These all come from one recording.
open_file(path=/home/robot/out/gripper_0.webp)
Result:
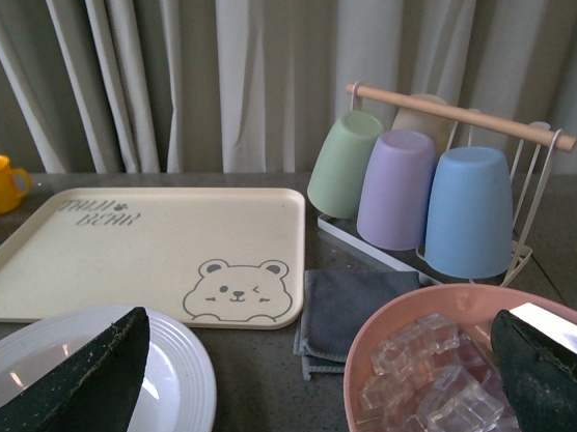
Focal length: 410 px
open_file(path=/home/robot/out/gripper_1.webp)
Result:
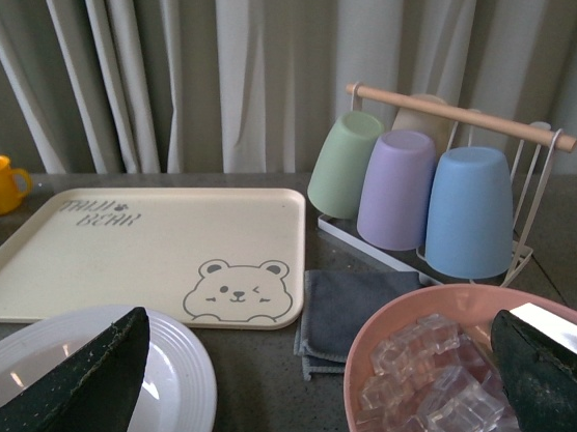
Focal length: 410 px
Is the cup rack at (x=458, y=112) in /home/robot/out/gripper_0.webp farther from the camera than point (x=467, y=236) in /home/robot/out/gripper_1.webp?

yes

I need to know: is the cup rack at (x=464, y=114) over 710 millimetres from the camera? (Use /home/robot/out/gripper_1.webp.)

no

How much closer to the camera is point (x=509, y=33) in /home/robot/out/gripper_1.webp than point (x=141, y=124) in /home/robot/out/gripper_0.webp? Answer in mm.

101 millimetres

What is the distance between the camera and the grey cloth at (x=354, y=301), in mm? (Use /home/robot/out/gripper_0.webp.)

roughly 414 millimetres

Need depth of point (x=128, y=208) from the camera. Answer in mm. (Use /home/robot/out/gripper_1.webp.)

roughly 603 millimetres

